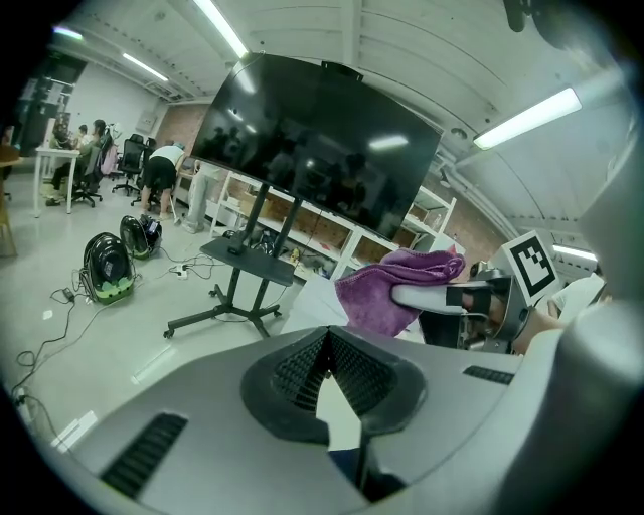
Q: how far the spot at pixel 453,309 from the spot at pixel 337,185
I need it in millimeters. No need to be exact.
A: 719 millimeters.
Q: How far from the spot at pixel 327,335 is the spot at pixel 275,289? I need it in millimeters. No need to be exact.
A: 1765 millimeters.
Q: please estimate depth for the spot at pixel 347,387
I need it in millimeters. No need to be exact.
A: 81 millimeters.
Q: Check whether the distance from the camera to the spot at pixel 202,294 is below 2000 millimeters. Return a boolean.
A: True
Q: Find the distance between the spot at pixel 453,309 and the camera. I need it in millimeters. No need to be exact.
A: 112 millimeters.
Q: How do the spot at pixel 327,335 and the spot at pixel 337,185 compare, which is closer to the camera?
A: The spot at pixel 327,335.
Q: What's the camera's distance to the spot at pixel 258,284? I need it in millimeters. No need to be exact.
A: 1666 millimeters.
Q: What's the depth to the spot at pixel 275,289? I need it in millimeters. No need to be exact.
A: 1728 millimeters.
